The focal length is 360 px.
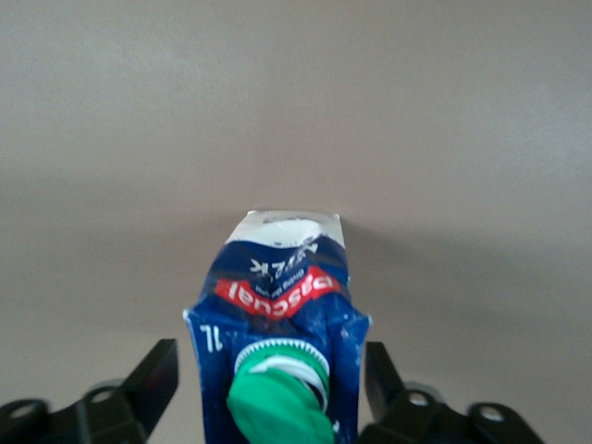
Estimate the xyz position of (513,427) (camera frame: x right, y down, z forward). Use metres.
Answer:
(0.057, 0.054, 0.094)

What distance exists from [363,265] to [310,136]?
4.48 inches

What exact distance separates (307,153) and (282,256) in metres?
0.129

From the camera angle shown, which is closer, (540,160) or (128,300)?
(540,160)

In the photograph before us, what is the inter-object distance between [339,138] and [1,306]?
334mm

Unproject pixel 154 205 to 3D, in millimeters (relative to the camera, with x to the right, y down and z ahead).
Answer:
(-120, -15, 296)

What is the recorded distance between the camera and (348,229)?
0.294m

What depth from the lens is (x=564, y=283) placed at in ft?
0.974

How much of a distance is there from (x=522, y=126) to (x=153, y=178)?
0.294m

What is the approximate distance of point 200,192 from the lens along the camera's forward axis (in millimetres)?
293

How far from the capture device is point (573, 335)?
0.306 meters

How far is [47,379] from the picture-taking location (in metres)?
0.334

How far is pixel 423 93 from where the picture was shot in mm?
271

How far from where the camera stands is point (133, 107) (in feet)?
0.922

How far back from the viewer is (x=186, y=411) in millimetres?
336

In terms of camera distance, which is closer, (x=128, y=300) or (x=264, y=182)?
(x=264, y=182)

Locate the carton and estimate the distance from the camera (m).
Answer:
(277, 305), 0.134 m

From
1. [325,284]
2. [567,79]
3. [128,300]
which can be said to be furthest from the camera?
[128,300]
